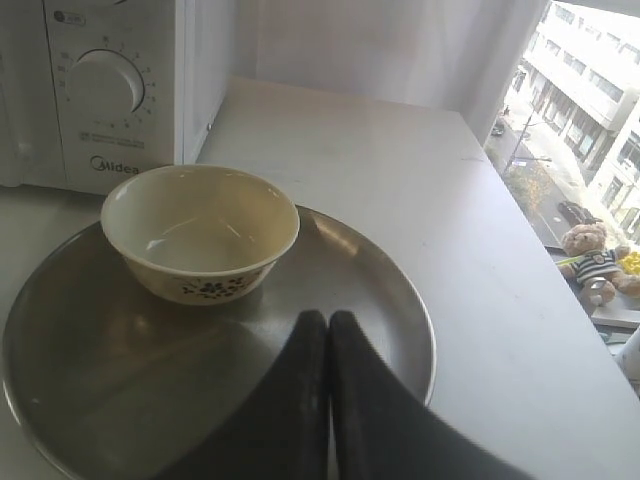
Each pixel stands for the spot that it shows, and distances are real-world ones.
The segment joining the point at [199, 341] and the point at [204, 305] has a length of 23 millimetres.
Along the camera's viewing axis, the point at [154, 418] is 254 millimetres out.
The point at [204, 305] has a depth from the camera of 313 millimetres.
The distance from the point at [74, 288] to the point at [389, 188] is 323 millimetres.
